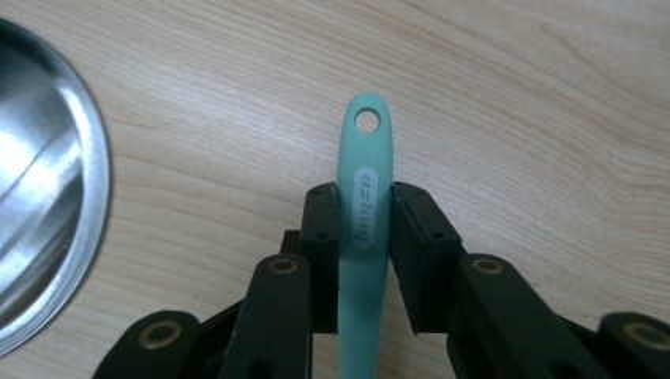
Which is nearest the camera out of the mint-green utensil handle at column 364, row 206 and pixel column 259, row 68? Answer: mint-green utensil handle at column 364, row 206
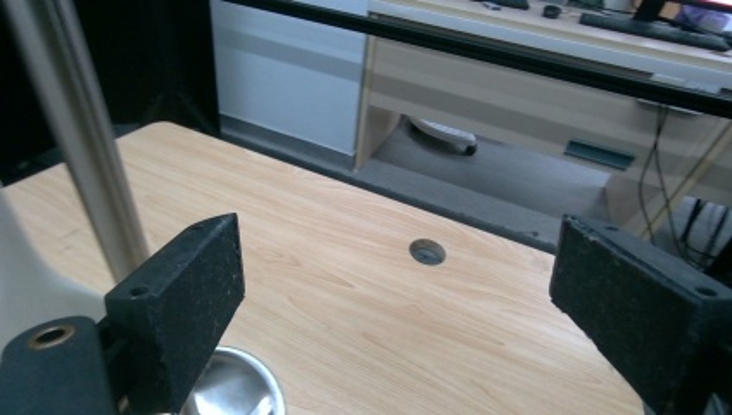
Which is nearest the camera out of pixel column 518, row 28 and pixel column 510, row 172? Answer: pixel column 518, row 28
